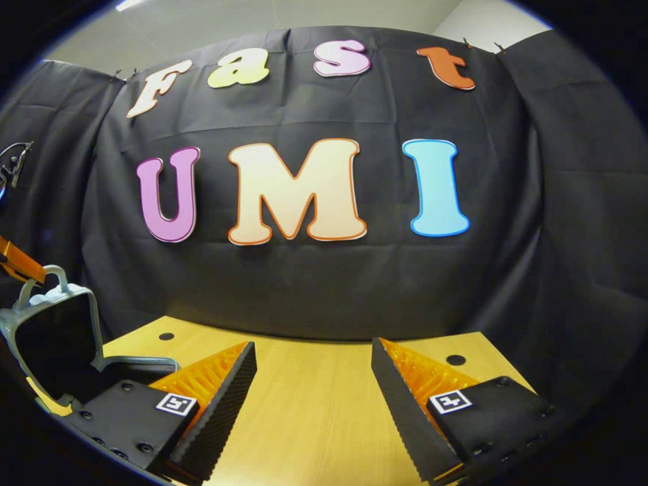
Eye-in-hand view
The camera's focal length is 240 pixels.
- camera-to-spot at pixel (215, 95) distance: 60.4 centimetres
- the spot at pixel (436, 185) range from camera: 56.2 centimetres
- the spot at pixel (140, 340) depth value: 52.2 centimetres
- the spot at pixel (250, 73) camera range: 61.4 centimetres
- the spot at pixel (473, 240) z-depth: 55.6 centimetres
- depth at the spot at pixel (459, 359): 48.1 centimetres
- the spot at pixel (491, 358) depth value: 44.2 centimetres
